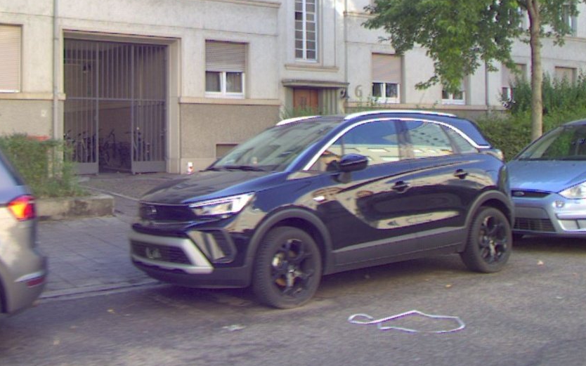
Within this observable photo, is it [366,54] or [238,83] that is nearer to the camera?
[238,83]

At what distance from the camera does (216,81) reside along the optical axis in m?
20.9

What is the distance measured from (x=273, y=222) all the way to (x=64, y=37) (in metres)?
18.0

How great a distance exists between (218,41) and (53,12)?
536 centimetres

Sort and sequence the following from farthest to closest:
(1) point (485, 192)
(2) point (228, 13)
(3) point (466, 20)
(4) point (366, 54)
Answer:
(4) point (366, 54) → (2) point (228, 13) → (3) point (466, 20) → (1) point (485, 192)

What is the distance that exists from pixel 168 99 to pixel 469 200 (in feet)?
45.8

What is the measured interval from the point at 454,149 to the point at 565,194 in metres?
1.94

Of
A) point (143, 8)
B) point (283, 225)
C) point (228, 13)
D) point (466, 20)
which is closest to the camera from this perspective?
point (283, 225)

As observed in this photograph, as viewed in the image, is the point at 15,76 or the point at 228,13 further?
the point at 228,13

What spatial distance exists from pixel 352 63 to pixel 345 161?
60.0ft

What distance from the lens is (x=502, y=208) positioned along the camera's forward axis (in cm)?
754

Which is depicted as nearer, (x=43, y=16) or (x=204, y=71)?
(x=43, y=16)

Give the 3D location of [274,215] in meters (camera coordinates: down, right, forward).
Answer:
(0.25, -0.17, 5.83)

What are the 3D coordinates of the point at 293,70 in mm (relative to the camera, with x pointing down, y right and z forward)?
(-3527, -21, 22563)

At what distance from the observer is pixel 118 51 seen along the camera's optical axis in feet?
74.4

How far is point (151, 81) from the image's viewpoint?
2086cm

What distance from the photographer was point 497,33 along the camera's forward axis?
18050 mm

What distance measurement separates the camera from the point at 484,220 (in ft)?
24.9

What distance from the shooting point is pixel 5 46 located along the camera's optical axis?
16730 mm

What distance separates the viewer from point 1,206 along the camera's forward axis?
441cm

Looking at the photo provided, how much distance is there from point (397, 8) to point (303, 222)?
11575mm

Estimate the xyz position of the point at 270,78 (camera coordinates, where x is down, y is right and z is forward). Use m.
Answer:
(-3.18, -0.73, 21.85)

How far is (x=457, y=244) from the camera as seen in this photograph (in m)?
7.25
